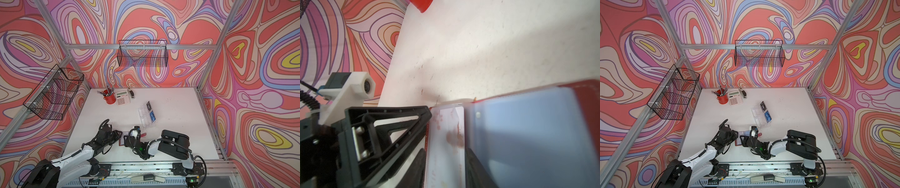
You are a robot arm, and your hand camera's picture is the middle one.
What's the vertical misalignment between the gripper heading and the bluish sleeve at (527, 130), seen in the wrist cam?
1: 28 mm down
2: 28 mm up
2
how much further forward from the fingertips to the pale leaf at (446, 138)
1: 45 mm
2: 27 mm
2
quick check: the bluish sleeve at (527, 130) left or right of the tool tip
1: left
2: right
2
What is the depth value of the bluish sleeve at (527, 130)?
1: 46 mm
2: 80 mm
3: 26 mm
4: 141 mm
2
